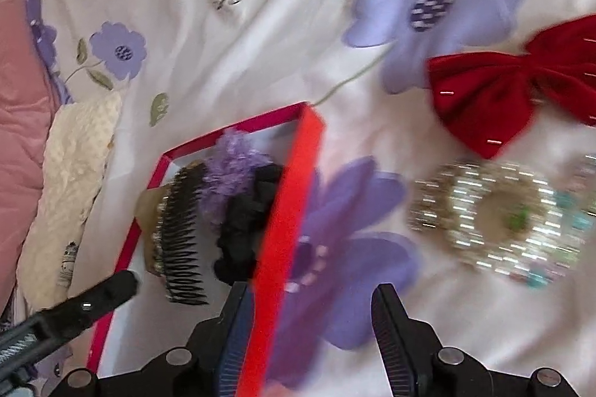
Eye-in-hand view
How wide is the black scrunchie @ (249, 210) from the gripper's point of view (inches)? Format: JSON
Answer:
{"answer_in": 1.0}
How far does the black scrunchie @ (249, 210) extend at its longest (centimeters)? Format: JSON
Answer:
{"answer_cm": 8.0}
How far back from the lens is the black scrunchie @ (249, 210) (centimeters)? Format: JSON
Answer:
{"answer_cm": 20.1}
